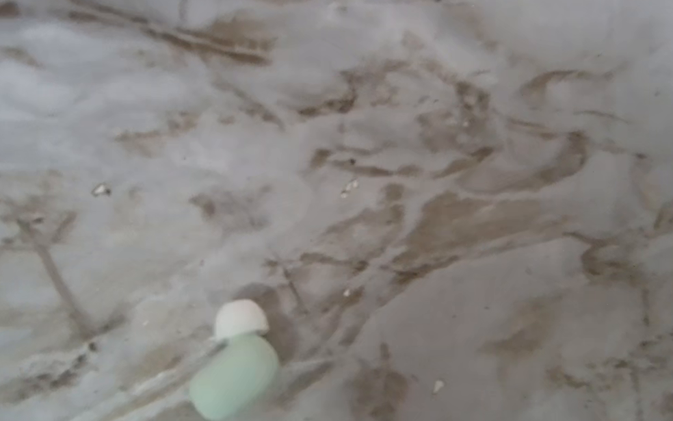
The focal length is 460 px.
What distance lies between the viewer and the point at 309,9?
141 millimetres

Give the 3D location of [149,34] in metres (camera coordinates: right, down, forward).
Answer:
(-0.049, -0.044, 0.140)

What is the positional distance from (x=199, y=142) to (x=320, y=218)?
0.124 ft

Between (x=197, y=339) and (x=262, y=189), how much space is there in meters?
0.042

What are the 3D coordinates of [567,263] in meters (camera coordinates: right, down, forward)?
(0.072, 0.015, 0.131)

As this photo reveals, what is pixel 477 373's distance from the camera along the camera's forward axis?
12.7 centimetres

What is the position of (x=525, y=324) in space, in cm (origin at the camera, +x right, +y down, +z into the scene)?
(5.7, 3.2, 12.8)

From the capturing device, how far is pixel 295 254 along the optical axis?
132 millimetres

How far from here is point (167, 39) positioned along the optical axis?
0.460ft

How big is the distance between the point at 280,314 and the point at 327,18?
0.265 ft

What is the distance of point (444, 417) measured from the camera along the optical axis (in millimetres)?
125

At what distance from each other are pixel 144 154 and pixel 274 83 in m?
0.039

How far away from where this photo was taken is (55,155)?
0.136m

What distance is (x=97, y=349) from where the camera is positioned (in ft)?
0.425

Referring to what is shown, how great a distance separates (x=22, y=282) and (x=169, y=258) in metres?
0.035

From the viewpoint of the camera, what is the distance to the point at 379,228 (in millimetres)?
133

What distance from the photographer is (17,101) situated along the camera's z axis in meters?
0.138

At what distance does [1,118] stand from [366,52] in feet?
0.315
